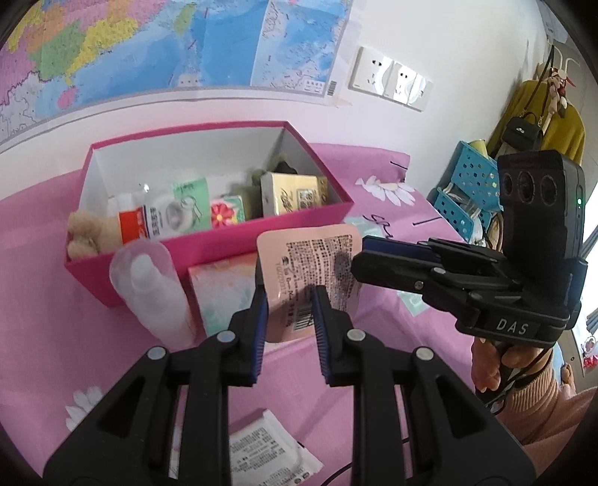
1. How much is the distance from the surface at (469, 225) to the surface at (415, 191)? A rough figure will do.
Looks like 39 centimeters.
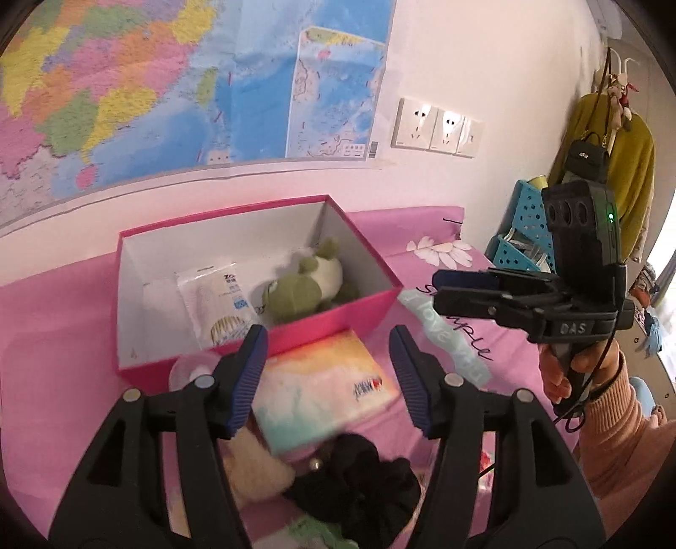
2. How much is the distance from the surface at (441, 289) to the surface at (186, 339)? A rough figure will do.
Looks like 26 centimeters.
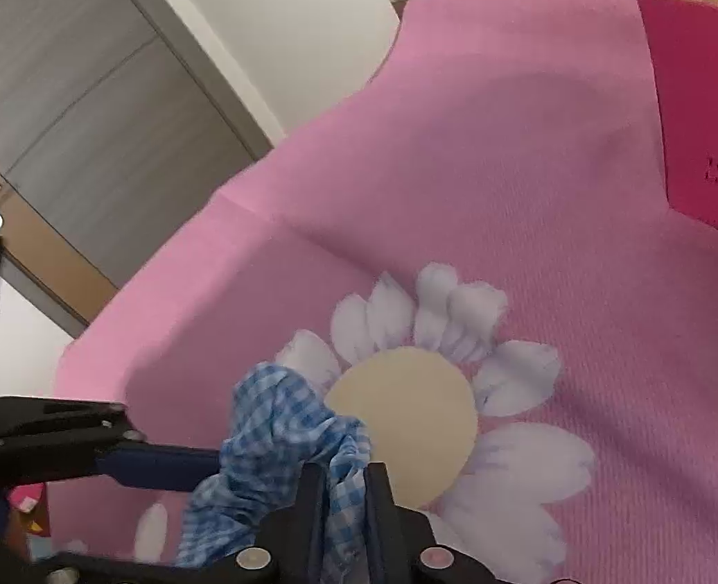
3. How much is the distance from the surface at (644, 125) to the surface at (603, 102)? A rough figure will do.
Looks like 4 centimeters.
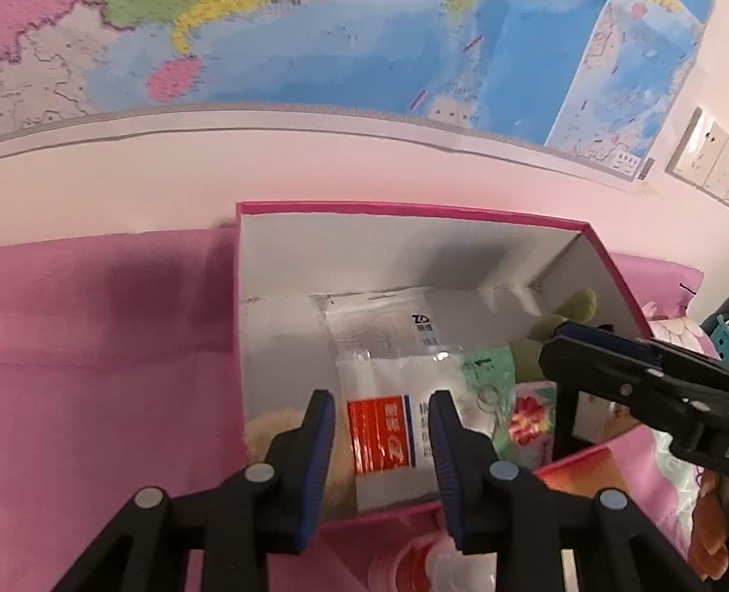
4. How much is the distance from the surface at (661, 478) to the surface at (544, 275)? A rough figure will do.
Looks like 24 centimeters.
